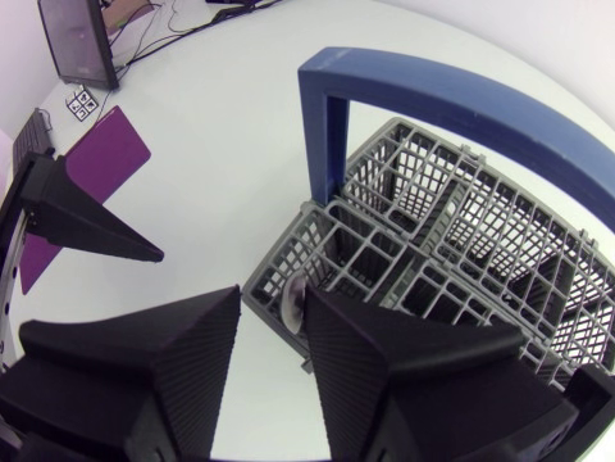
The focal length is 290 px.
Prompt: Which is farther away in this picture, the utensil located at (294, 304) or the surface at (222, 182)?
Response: the surface at (222, 182)

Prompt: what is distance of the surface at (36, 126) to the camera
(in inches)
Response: 20.8 inches

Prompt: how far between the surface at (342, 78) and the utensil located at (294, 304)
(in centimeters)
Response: 8.8 centimeters

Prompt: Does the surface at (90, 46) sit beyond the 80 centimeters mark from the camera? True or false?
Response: false

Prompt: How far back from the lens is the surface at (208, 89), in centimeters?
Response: 42.0 centimeters

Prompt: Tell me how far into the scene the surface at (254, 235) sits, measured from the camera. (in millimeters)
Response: 292 millimeters

